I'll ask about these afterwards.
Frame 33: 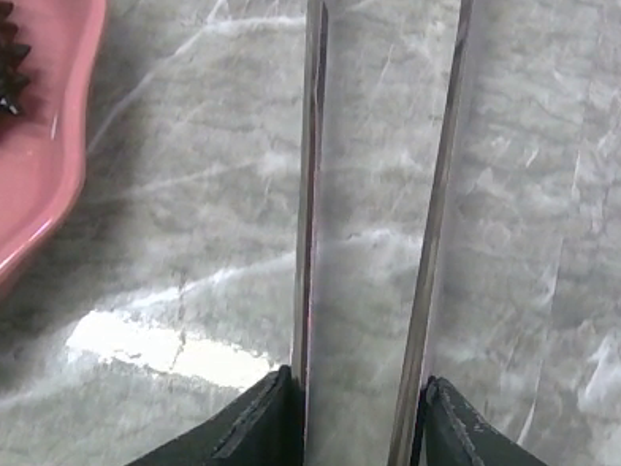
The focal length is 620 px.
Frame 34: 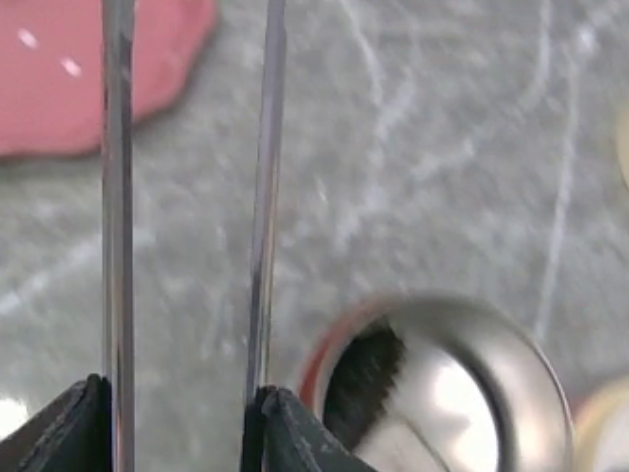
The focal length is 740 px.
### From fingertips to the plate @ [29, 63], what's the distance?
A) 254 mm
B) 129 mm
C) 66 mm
A)

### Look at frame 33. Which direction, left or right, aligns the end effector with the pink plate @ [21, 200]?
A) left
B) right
A)

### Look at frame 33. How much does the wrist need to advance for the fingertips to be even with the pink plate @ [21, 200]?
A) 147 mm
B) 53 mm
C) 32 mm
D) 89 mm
C)

